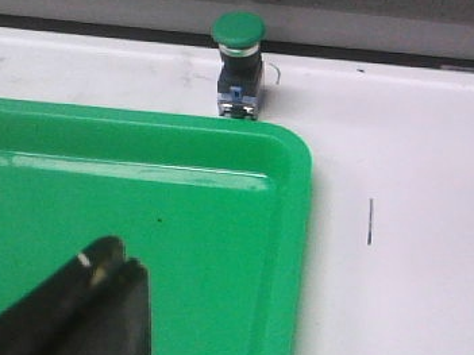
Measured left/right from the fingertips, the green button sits 6.5 centimetres left.
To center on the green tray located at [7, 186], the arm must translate left.
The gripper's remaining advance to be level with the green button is 35.8 centimetres.
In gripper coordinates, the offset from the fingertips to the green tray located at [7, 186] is 21.2 centimetres left, 14.0 centimetres down and 29.5 centimetres forward.
